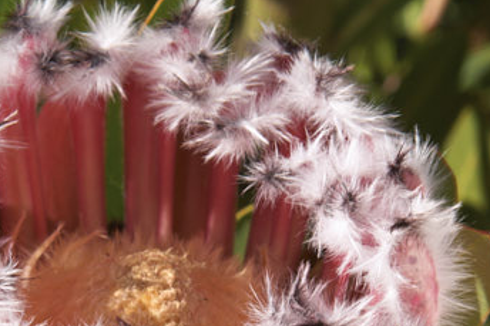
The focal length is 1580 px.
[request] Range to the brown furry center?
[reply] Around 21.9 cm
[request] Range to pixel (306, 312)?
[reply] Around 19.5 cm
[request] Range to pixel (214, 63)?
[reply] Around 23.1 cm
